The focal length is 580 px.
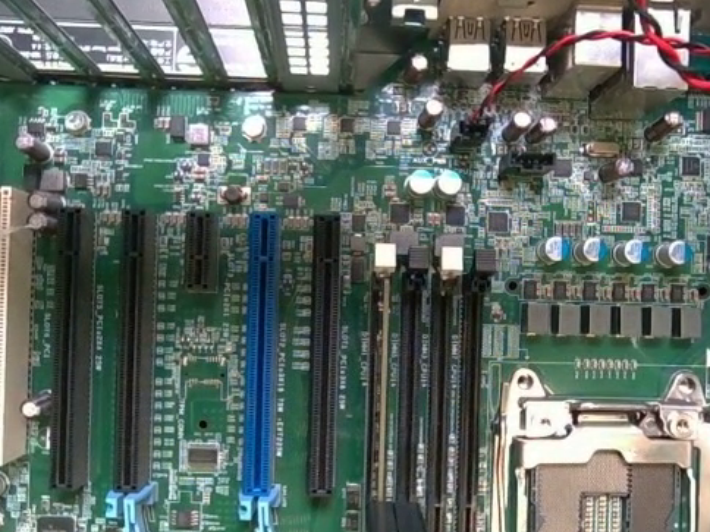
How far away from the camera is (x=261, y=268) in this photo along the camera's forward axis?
7.34 inches

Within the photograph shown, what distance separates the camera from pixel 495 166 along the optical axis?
201 mm

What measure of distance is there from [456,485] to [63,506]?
0.132m

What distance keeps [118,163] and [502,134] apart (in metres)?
0.131

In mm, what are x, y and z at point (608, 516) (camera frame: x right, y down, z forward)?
(86, 85, 191)

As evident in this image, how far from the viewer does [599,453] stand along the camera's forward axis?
0.192 m

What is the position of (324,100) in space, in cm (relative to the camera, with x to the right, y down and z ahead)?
(-1.0, -5.6, 20.1)

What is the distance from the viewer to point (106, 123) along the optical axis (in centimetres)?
19.6

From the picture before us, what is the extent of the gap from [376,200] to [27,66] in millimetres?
121

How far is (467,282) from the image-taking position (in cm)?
19.2

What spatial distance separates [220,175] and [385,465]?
11.2 cm

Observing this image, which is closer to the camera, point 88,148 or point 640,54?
point 640,54

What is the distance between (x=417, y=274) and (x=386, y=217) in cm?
2.4

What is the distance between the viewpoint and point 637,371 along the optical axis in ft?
0.646

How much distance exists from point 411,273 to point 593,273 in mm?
65

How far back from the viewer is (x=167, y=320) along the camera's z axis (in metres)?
0.192

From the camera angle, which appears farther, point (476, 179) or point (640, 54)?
point (476, 179)

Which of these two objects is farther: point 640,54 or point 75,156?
point 75,156

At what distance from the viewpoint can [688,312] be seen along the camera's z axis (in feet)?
0.638

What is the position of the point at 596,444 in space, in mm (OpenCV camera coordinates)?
(82, 60, 191)

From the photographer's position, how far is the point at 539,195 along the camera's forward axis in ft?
0.660
